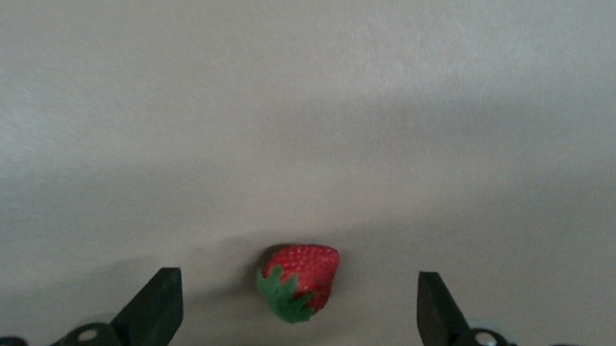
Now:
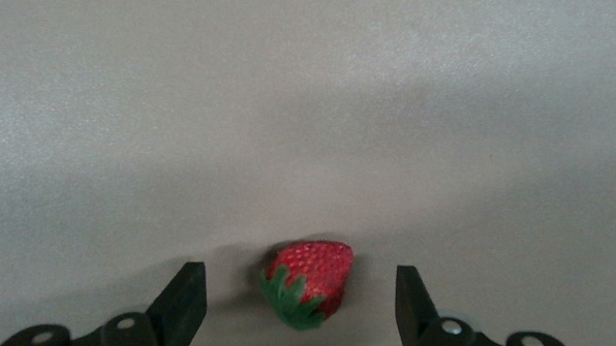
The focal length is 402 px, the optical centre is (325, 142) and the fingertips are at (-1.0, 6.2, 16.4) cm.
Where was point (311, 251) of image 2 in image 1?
[303, 253]
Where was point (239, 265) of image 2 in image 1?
[233, 260]
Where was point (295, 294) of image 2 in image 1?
[288, 291]
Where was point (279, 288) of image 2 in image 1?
[274, 285]
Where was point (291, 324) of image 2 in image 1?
[284, 317]
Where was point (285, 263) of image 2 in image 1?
[280, 264]
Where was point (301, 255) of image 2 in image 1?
[294, 257]
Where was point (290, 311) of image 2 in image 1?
[284, 306]
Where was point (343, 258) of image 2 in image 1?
[331, 260]
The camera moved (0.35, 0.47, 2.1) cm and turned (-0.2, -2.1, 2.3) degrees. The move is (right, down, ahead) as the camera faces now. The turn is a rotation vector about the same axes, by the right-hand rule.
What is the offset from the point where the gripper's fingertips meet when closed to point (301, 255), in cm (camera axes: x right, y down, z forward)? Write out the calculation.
Match in image 1: (294, 257)
Lens distortion: small, but there's too little parallax to triangulate reliably
Depth by eye: about 15.5 cm
Right of the camera = (x - centre x) * depth / focal length = (301 - 325) * 15.5 / 402 = -0.9 cm
Down from the camera = (y - centre y) * depth / focal length = (255 - 142) * 15.5 / 402 = 4.4 cm
From the fingertips = (right, down, depth) - fingertips = (-0.9, 4.4, 15.5) - (-1.0, 6.2, 16.4) = (0.1, -1.8, -0.9) cm
Between the fingers? no
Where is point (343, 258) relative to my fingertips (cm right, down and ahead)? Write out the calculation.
Match in image 1: (331, 260)
Lens distortion: small
With the camera's turn undone = (331, 260) rotated by (0.2, 2.1, -2.3) degrees = (350, 258)
Parallax in x = 350 - 343 = 7 px, too small to triangulate
Depth by eye: about 16.0 cm
Right of the camera = (x - centre x) * depth / focal length = (343 - 325) * 16.0 / 402 = 0.7 cm
Down from the camera = (y - centre y) * depth / focal length = (258 - 142) * 16.0 / 402 = 4.6 cm
From the fingertips = (right, down, depth) - fingertips = (0.7, 4.6, 16.0) - (-1.0, 6.2, 16.4) = (1.7, -1.6, -0.4) cm
Between the fingers? maybe
